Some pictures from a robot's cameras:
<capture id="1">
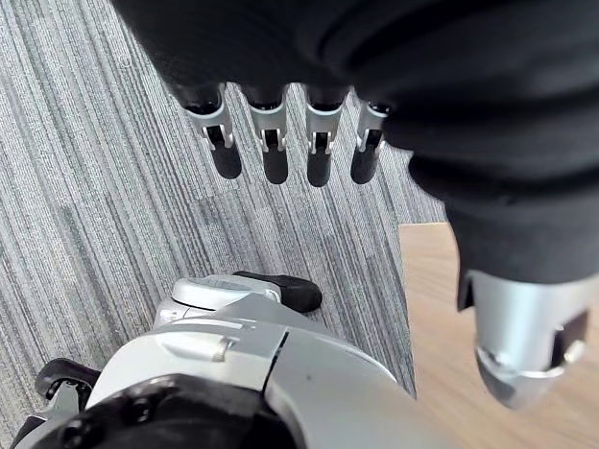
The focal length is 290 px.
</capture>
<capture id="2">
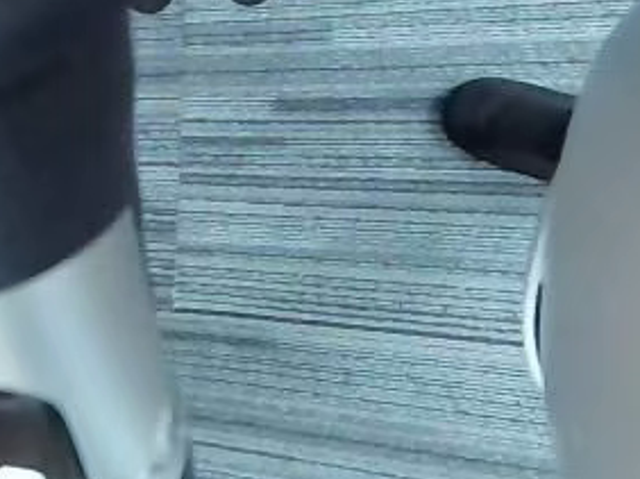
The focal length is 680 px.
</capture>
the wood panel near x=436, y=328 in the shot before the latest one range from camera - 499 mm
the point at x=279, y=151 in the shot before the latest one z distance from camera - 168 mm
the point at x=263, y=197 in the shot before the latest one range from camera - 578 mm
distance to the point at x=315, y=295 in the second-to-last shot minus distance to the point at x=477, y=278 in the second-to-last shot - 523 mm
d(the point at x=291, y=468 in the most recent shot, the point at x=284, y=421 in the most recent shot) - 40 mm
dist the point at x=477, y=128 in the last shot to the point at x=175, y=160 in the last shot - 260 mm
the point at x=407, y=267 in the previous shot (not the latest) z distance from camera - 563 mm
